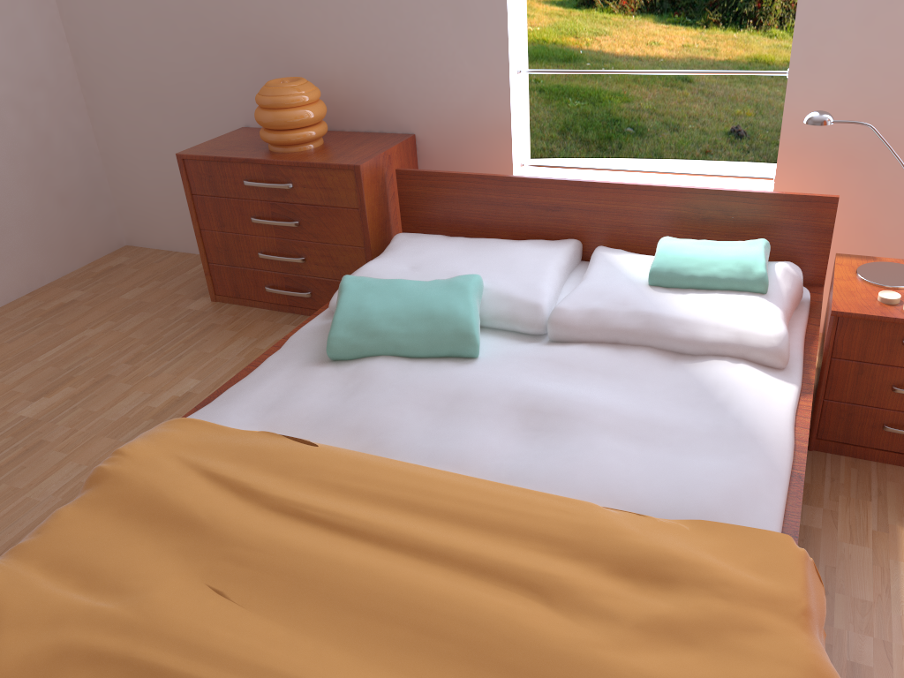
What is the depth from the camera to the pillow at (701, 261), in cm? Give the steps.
Edges: (652, 262), (767, 269)
True span parallel to the image plane: about 32.7 cm
Span in the image = sqrt((767 - 652)^2 + (269 - 262)^2) = 115 px
Focal length: about 780 px
Distance from the camera = focal length * true span / span in the image = 780 * 32.7 / 115 = 221.8 cm
